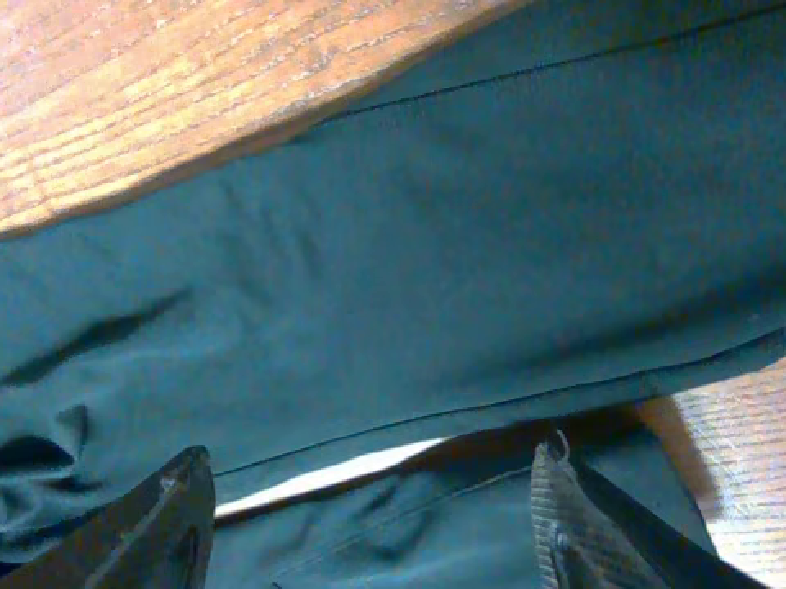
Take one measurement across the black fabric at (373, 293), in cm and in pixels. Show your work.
Physical size ≈ 13.1 cm
Edges: (328, 123), (412, 439)
Size in the image = √((412 - 328)² + (439 - 123)²) = 327 px
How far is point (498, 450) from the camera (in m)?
0.22
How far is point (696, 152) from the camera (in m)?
0.16
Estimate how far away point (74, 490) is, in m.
0.29
